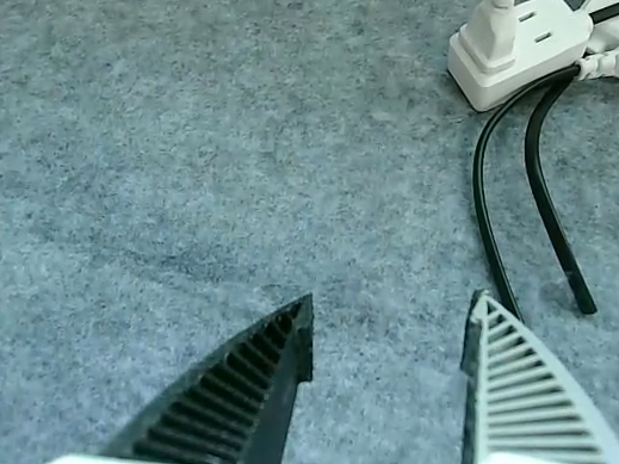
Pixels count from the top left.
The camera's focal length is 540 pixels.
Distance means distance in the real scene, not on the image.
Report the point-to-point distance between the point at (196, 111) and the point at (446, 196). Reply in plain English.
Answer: Roughly 11.2 centimetres in a straight line.
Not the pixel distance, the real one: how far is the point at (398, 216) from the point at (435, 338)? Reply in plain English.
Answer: Estimated: 5.0 centimetres.
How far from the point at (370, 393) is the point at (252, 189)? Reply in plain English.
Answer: About 9.1 centimetres apart.
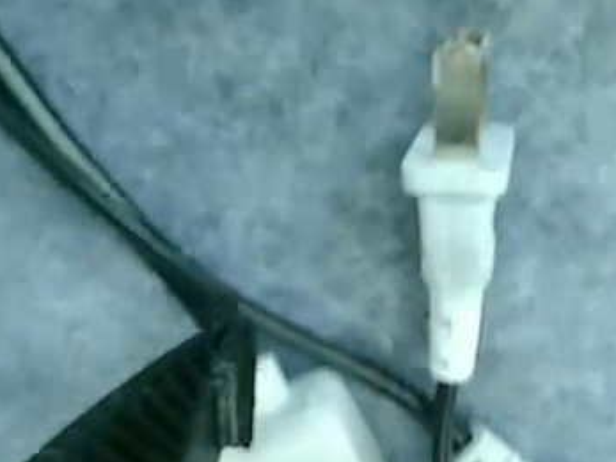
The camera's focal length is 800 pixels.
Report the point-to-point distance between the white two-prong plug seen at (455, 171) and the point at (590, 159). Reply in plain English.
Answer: Roughly 3.0 centimetres in a straight line.
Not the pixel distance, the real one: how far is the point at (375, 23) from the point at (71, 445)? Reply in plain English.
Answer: Estimated: 7.9 centimetres.
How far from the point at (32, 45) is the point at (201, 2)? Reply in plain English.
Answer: About 2.8 centimetres apart.
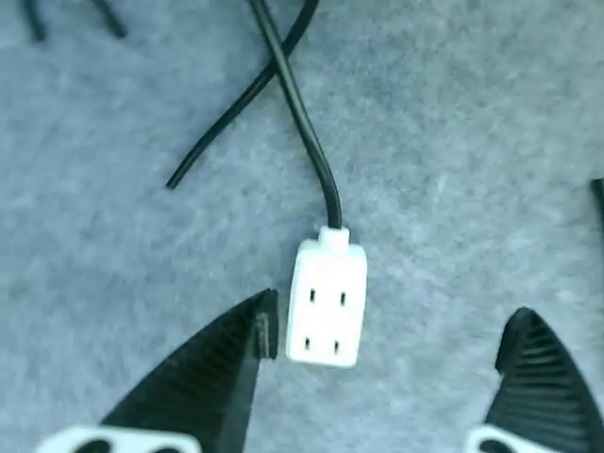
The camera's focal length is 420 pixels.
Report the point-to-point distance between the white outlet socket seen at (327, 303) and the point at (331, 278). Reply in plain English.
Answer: Roughly 1.0 centimetres in a straight line.
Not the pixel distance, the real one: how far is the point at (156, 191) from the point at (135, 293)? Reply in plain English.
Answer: Estimated: 4.8 centimetres.
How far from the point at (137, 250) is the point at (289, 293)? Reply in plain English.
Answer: About 6.6 centimetres apart.
